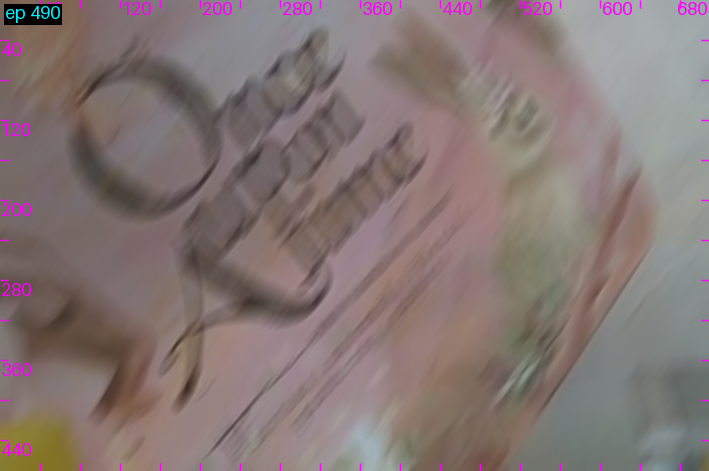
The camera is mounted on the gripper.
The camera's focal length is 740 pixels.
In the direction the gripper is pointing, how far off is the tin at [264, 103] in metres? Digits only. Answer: 0.071
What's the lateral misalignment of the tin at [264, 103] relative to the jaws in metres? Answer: 0.024 to the left
